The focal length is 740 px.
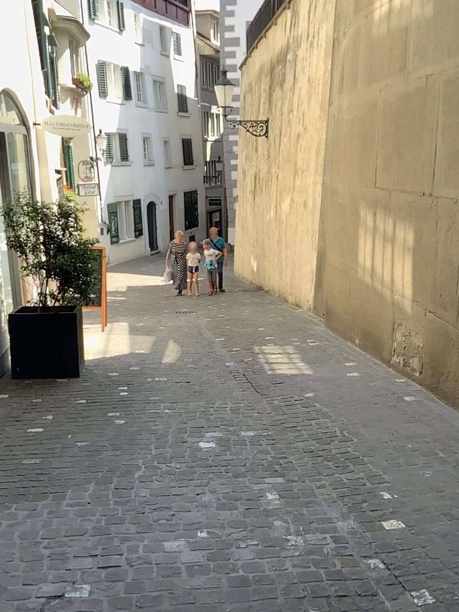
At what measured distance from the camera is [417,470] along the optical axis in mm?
4146

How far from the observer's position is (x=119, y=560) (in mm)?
3133

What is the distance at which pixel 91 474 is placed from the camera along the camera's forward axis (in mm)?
4169

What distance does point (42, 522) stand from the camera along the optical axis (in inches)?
139

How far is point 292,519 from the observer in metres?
3.56

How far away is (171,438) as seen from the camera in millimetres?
4792

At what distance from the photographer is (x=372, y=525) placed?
3.45 m

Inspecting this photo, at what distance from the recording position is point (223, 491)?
391 centimetres
